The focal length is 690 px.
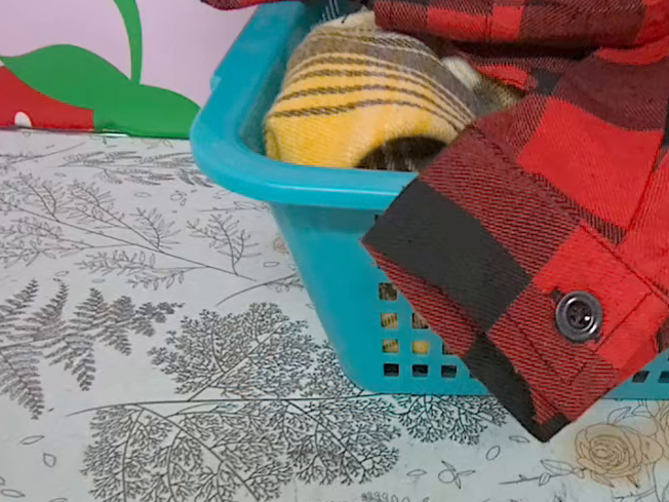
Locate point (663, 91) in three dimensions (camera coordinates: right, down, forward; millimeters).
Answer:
(99, -46, 197)

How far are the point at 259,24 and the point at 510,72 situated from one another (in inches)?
3.97

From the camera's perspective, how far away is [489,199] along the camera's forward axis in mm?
173

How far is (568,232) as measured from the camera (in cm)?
16.6

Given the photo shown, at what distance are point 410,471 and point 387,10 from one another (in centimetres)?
15.2

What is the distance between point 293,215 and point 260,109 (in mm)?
44

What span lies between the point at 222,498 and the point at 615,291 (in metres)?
0.151

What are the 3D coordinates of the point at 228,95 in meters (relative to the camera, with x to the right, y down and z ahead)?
(-0.028, -0.043, 0.235)

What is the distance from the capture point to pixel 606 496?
8.86 inches

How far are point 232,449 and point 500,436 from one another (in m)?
0.096

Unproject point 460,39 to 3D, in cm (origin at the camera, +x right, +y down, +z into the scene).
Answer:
(4.6, -6.8, 24.5)

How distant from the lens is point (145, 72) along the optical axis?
486mm

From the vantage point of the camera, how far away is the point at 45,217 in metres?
0.395

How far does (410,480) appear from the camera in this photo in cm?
24.1

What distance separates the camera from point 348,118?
0.212 metres

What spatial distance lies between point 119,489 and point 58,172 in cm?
22.0

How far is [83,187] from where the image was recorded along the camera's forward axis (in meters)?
0.416

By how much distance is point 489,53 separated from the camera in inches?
9.62
